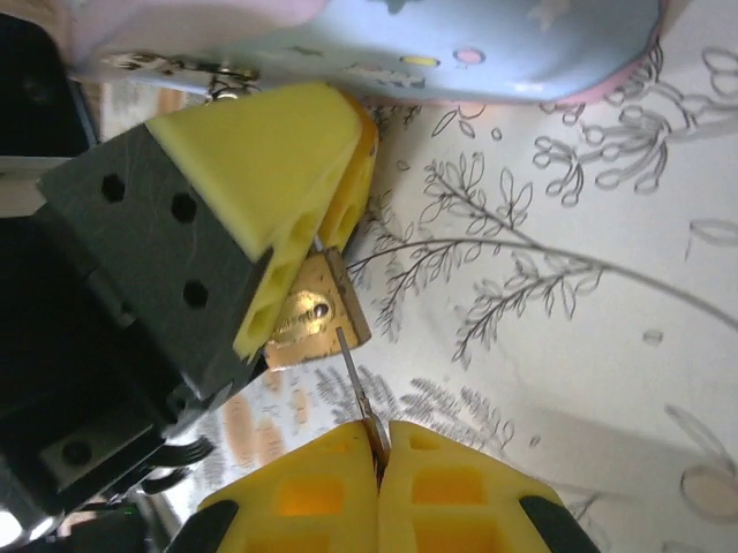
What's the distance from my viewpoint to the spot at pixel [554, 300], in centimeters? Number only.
9.2
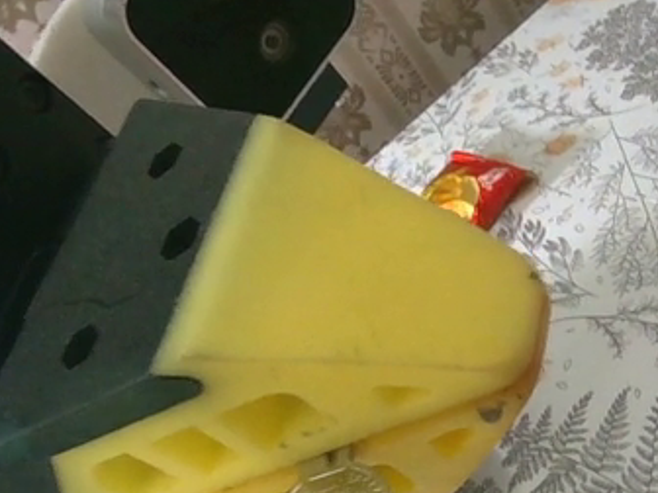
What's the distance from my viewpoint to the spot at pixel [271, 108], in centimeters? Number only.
16.3
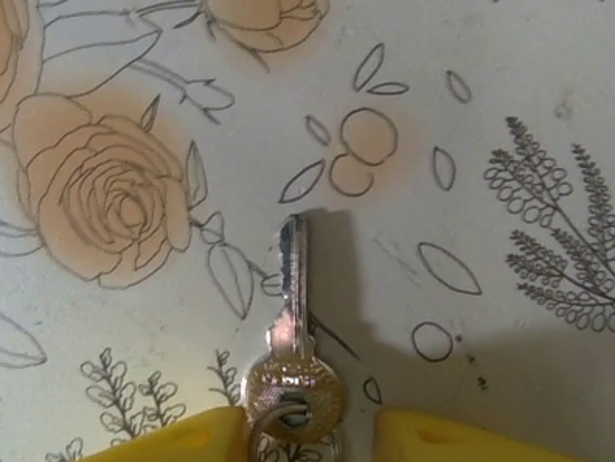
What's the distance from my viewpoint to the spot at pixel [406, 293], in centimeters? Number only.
9.2
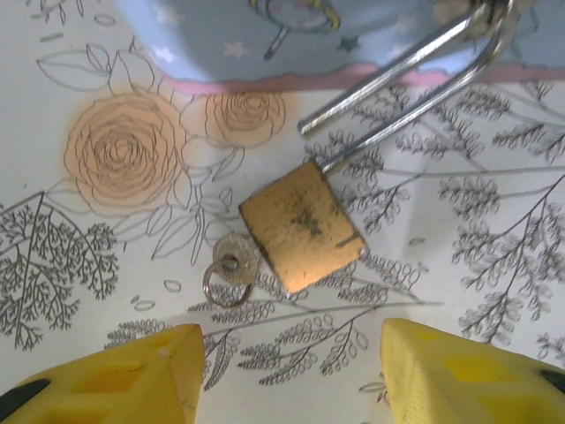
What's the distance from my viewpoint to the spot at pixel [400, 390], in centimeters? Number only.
7.9
